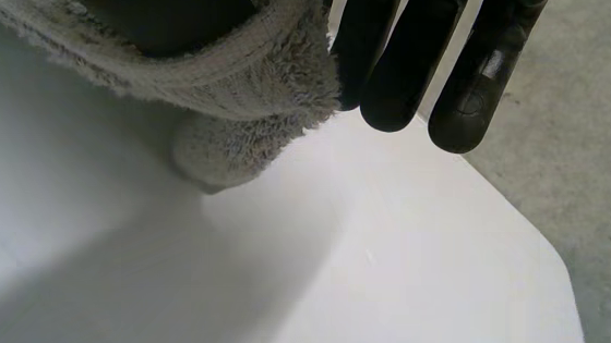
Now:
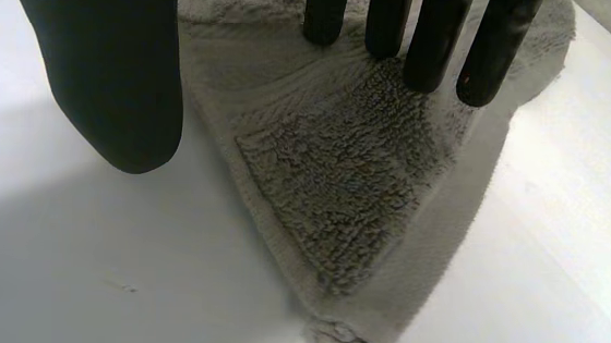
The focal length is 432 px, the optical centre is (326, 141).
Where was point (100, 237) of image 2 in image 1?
out of view
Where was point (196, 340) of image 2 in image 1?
out of view
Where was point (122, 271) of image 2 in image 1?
out of view
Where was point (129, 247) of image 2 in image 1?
out of view
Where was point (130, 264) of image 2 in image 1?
out of view
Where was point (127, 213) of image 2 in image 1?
out of view
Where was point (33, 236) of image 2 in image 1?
out of view
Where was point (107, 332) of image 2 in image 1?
out of view
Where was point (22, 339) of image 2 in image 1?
out of view
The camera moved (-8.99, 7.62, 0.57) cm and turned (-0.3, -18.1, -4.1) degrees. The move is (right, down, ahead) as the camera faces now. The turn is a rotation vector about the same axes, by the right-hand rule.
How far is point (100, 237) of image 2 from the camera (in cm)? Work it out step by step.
In image 1: out of view, so can't triangulate
Depth by eye ≈ 23.7 cm
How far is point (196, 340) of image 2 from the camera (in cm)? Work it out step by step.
In image 1: out of view, so can't triangulate
Depth by eye ≈ 22.8 cm
